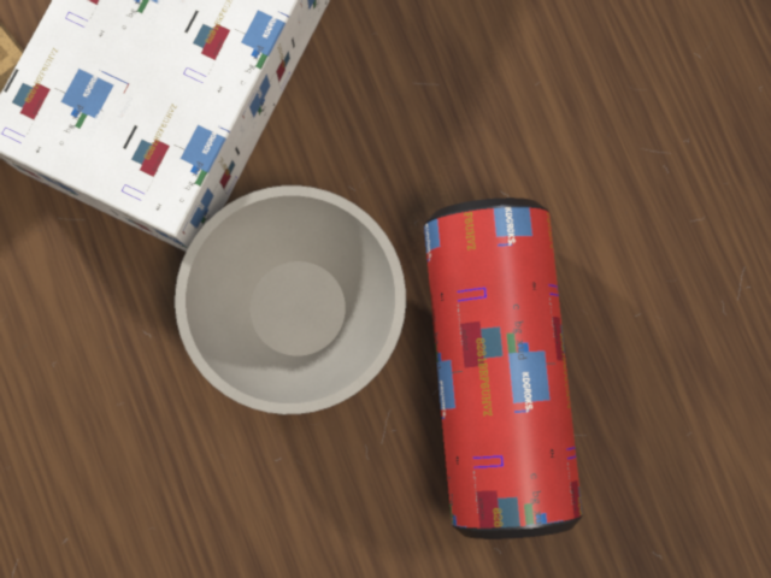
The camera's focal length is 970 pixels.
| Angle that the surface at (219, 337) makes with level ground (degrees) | 60° |
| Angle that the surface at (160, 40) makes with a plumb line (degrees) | 90° |
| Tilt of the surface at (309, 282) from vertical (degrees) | 90° |
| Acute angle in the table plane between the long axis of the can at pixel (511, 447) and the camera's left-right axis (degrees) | 85° |
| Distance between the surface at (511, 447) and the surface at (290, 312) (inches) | 5 inches |
